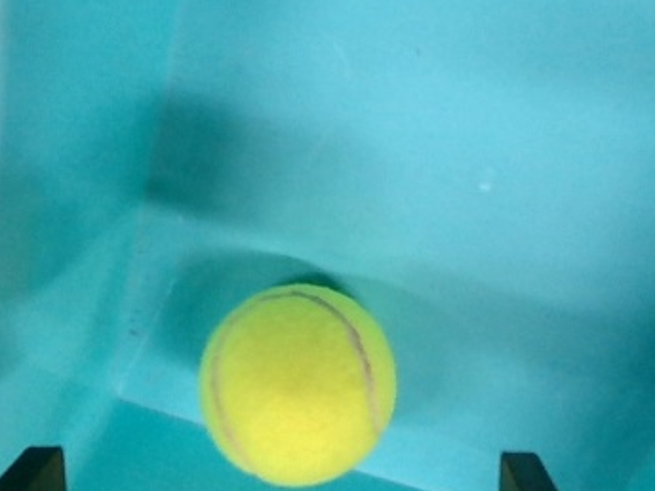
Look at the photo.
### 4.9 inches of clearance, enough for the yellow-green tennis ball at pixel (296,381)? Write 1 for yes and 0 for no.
1

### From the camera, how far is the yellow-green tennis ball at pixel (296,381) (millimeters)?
228 millimeters, roughly.

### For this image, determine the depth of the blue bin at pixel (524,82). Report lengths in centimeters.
Depth: 22.4 centimeters.

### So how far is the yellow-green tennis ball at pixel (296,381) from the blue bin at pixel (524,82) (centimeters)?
Looks like 11.5 centimeters.

